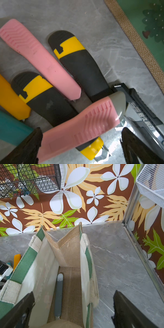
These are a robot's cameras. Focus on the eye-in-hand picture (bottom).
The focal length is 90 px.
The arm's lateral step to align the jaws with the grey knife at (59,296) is 49 millimetres to the left.
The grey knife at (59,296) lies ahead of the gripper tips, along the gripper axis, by 181 millimetres.
